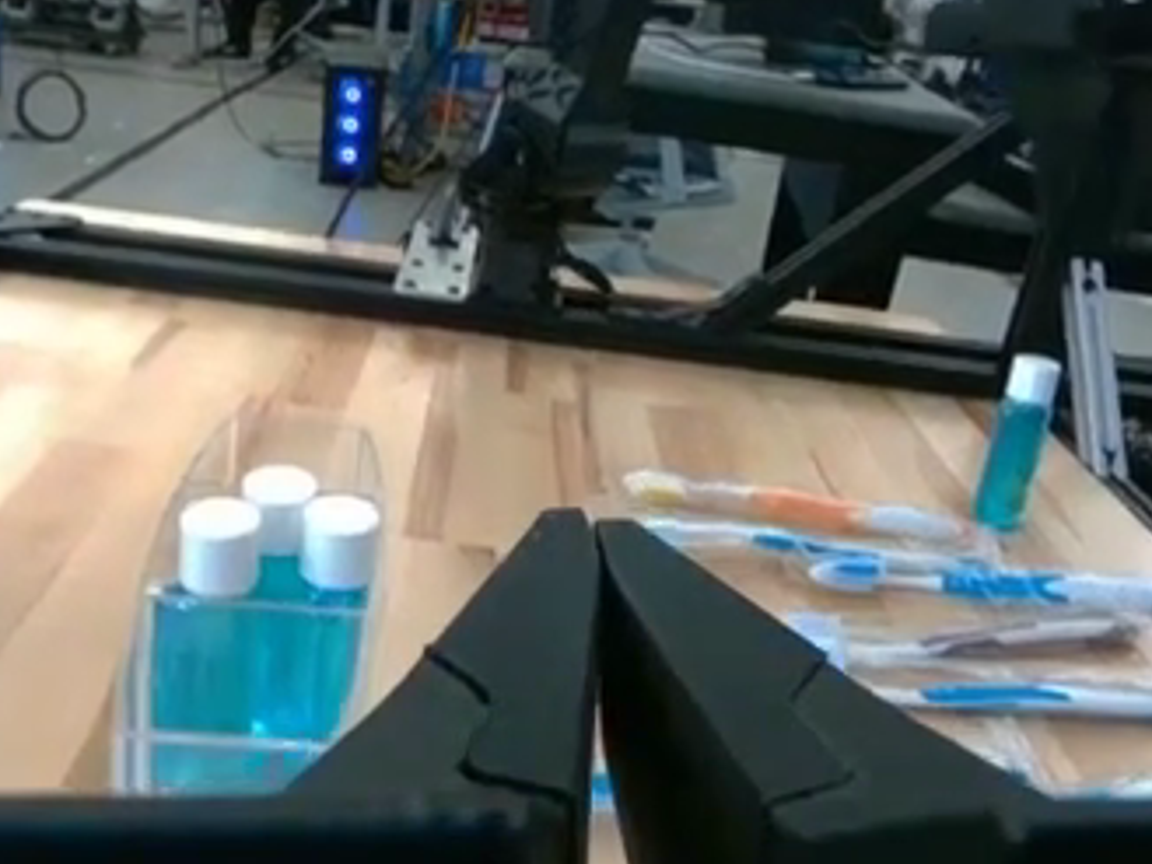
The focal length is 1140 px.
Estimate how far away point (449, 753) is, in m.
0.062
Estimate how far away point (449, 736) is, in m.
0.064
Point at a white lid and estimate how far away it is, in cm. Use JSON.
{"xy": [218, 526], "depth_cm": 31.1}
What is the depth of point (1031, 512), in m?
0.537
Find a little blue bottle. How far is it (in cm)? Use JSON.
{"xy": [1027, 404], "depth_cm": 52.0}
